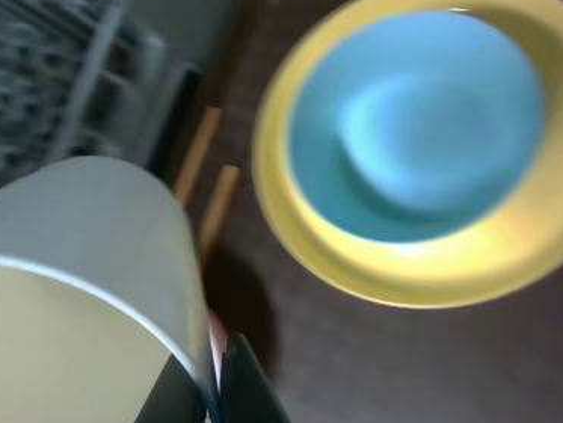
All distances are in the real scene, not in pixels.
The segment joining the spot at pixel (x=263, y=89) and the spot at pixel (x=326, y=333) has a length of 16.8 centimeters.
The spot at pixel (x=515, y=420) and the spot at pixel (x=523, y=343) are 3.6 centimeters apart.
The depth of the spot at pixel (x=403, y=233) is 27.1 centimeters.
